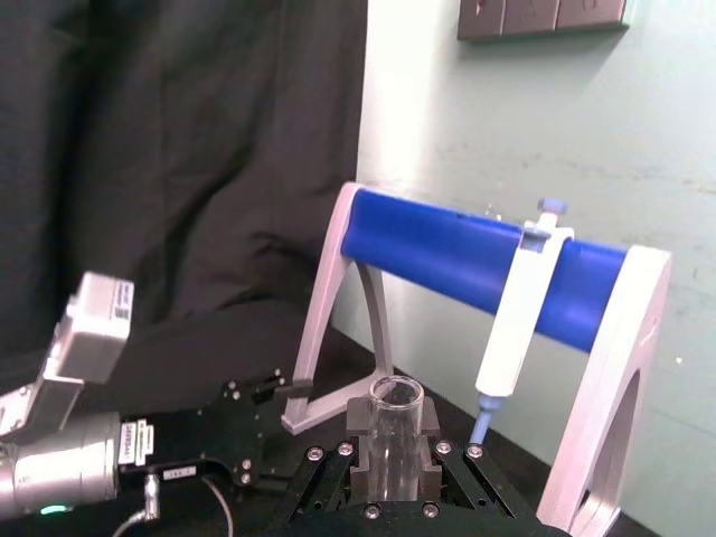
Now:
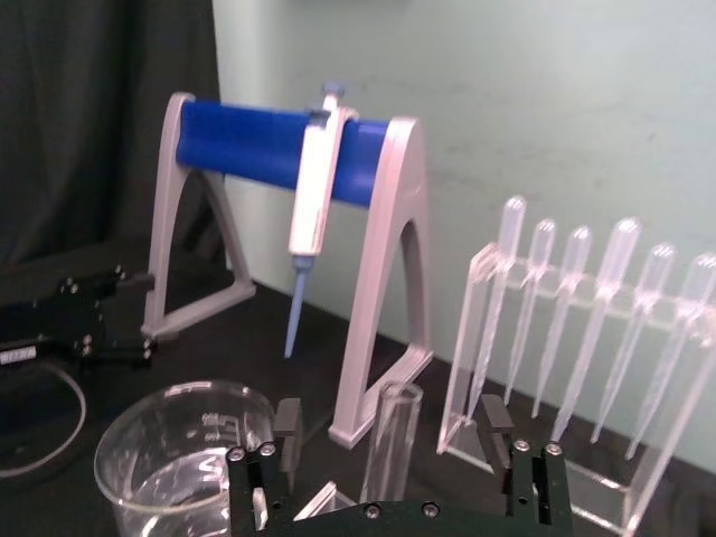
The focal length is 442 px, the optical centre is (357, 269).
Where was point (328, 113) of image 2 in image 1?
[548, 236]
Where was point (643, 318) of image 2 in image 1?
out of view
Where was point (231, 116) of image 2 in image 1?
[411, 214]
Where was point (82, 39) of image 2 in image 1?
[257, 119]
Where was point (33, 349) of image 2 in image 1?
[193, 467]
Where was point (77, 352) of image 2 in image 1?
[236, 479]
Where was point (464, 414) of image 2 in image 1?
out of view
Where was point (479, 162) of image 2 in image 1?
hidden
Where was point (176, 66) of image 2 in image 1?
[334, 140]
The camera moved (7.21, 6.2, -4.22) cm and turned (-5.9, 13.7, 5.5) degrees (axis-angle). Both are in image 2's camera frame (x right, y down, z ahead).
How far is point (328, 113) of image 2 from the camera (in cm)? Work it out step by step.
Same point in image 1: (548, 236)
Lens distortion: small
Without the rotation = (548, 236) rotated by (5.9, -13.7, -5.5) degrees = (428, 181)
Shift in x = 428 - 328 = 100 px
Pixels from centre = 428 - 357 = 71 px
Depth = (focal length * move right - pixels from centre * move ahead) / shift = (442 * 7.21 - 71 * (-4.22)) / 100 = (3186.82 - (-299.62)) / 100 = 3486.44 / 100 = 34.9 cm
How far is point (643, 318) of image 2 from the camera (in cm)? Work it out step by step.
Same point in image 1: out of view, so can't triangulate
Depth by eye ~ 27.8 cm
